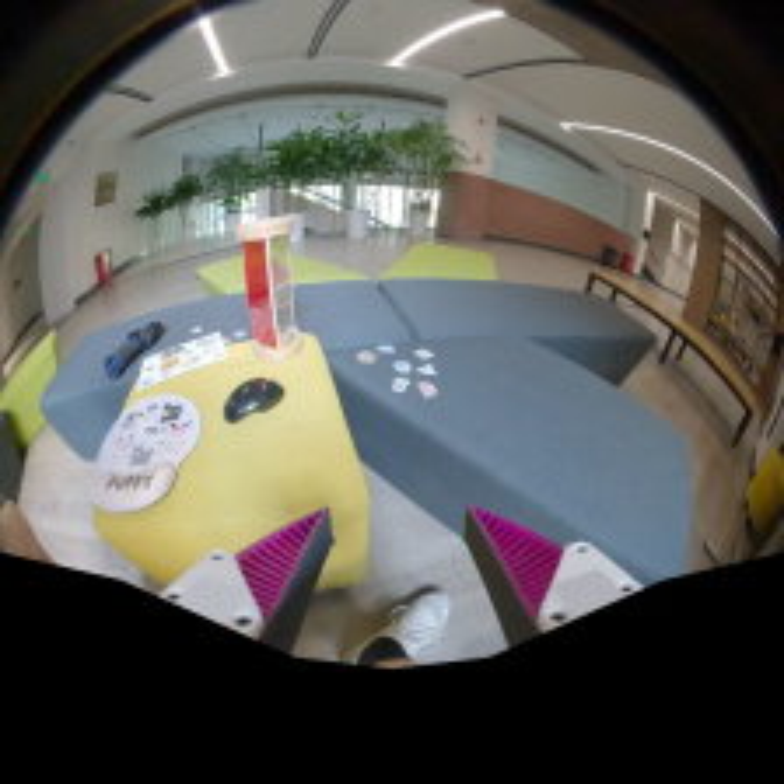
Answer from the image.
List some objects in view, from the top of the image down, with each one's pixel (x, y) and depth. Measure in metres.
- green potted plant: [428, 152]; 3.353 m
- green potted plant: [358, 155]; 3.176 m
- green potted plant: [299, 159]; 2.876 m
- green potted plant: [232, 176]; 4.313 m
- green potted plant: [183, 194]; 4.021 m
- green ottoman: [425, 260]; 1.404 m
- green ottoman: [215, 278]; 1.120 m
- blue upholstered bench: [593, 334]; 0.910 m
- sticker sheet: [201, 351]; 0.552 m
- black computer mouse: [257, 393]; 0.432 m
- blue upholstered bench: [516, 428]; 0.502 m
- white shoe: [421, 624]; 0.484 m

